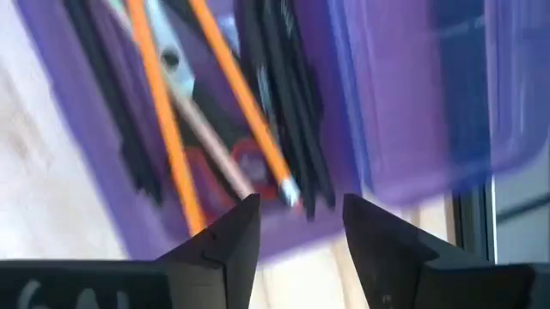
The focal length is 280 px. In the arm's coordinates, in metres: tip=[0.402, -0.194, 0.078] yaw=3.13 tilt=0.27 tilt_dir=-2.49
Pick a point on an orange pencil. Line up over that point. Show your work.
Orange pencil: pixel (182, 176)
Where the gripper would land: (274, 168)
Offset right in the image ≈ -0.051 m
Offset up in the image ≈ 0.000 m
Image right, in the arm's axes = (cos(yaw), sin(yaw)) = (cos(3.13), sin(3.13)) = (-1.000, 0.012)
Image up, in the arm's axes = (-sin(yaw), cos(yaw)) = (-0.012, -1.000)
Move = offset right · image right + offset up · image up = -0.051 · (-1.000, 0.012) + 0.000 · (-0.012, -1.000) = (0.051, -0.001) m
New position = tip + move = (0.402, -0.194) + (0.051, -0.001) = (0.453, -0.195) m
Distance to move = √(0.051² + (-0.001)²) = 0.051 m
Already lined up (within 0.02 m)? 0.051 ≥ 0.02, so no
